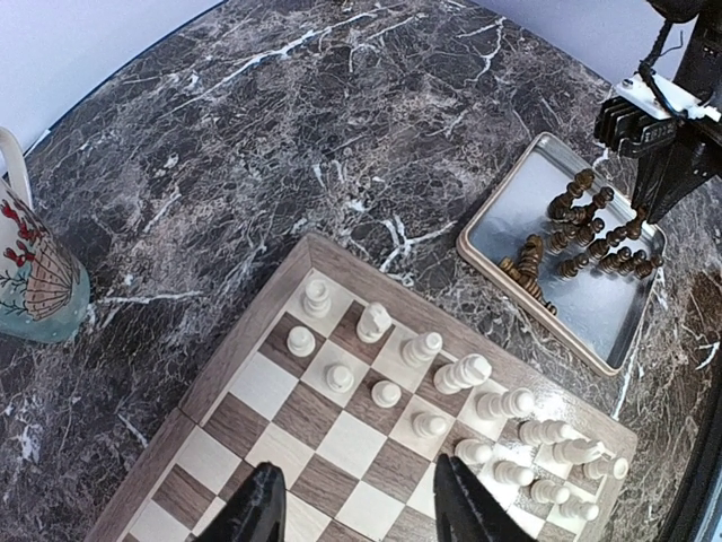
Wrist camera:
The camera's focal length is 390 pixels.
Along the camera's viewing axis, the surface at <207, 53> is 36 centimeters out.
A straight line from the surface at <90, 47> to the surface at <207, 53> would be 14 centimeters long.
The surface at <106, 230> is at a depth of 27 centimeters.
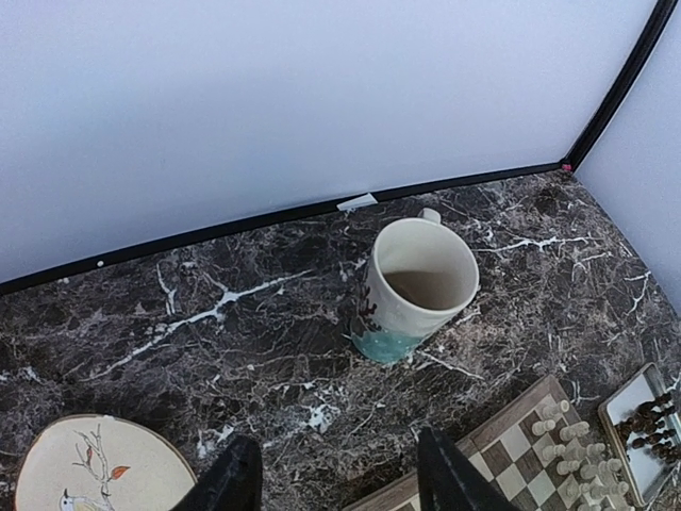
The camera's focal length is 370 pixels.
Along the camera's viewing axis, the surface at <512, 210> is 56 centimeters out.
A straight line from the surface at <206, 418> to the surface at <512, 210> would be 54 centimeters long.
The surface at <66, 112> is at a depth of 26 centimeters.
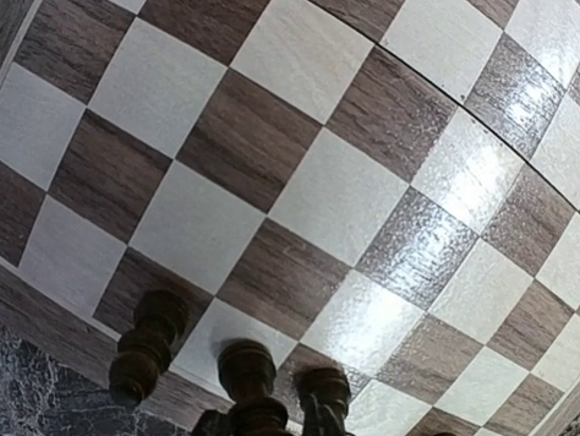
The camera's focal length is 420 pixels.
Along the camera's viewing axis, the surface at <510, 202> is 12 centimeters out.
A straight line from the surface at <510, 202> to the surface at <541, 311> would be 5 centimeters long.
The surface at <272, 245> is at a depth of 12 centimeters.
